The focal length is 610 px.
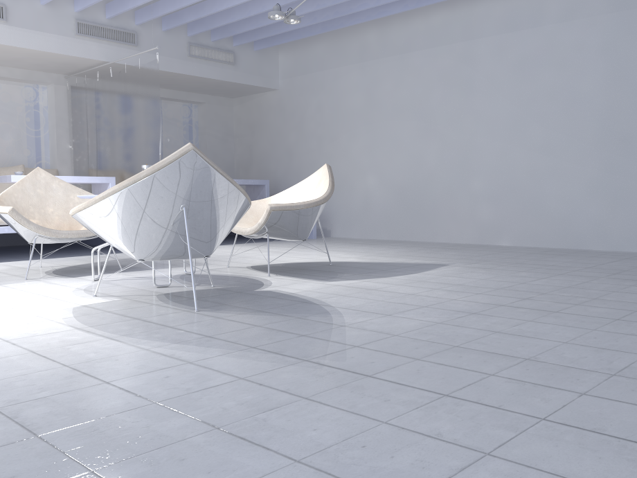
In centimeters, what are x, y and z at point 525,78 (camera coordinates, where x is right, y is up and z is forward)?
(204, 157, 609)

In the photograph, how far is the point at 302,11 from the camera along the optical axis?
257 inches

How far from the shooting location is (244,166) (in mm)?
9060

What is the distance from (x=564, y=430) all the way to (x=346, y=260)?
367 cm

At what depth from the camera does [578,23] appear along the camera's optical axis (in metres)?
5.72

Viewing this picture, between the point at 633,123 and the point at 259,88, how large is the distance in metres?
4.70

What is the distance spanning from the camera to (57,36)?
245 inches

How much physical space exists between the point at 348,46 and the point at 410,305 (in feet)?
17.8

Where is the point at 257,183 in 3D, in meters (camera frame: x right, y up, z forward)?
(-0.80, 0.72, 7.95)

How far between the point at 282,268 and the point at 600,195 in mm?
3153

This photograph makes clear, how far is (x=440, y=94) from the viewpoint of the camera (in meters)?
6.75

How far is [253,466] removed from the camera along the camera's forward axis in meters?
1.15

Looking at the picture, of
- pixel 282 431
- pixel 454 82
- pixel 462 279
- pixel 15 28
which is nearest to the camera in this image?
pixel 282 431

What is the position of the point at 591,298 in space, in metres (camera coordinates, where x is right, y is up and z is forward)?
(1.34, -0.29, 3.04)

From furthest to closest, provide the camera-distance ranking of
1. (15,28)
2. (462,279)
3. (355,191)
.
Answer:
1. (355,191)
2. (15,28)
3. (462,279)

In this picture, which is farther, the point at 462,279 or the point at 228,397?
the point at 462,279

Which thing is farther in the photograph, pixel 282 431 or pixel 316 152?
pixel 316 152

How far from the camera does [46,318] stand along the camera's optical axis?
262 cm

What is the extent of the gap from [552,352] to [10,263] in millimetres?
4381

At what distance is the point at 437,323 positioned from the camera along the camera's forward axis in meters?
2.47

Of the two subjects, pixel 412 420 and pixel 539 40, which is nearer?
pixel 412 420

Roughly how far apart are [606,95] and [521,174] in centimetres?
104

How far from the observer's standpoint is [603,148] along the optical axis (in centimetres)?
563
